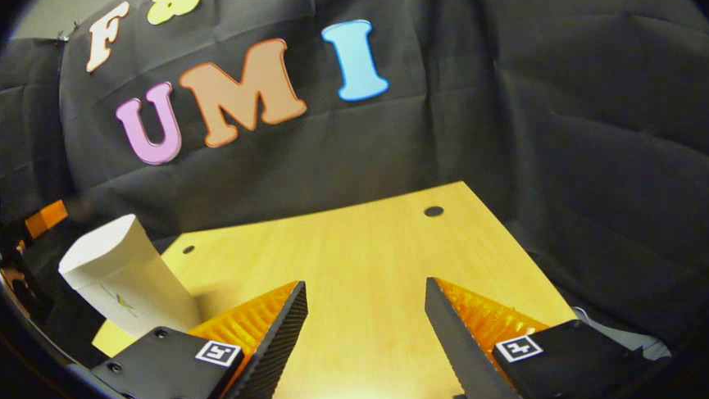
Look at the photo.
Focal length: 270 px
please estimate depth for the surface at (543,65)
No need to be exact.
Estimated at 607 millimeters.
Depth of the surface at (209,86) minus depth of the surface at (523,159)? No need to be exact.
-175 millimeters.
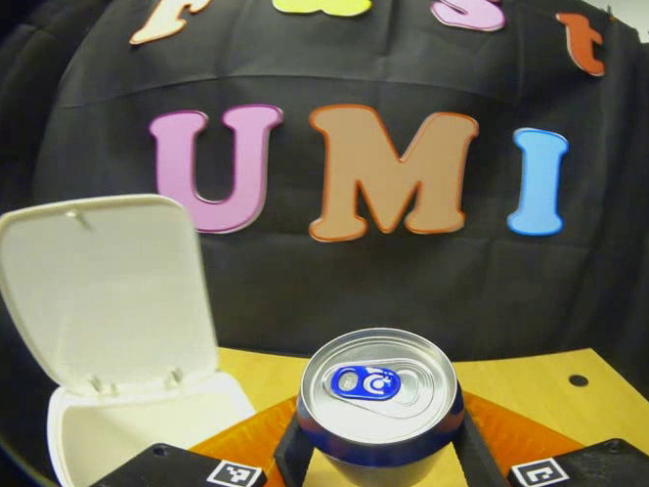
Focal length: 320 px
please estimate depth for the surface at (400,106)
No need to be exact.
Estimated at 535 millimeters.
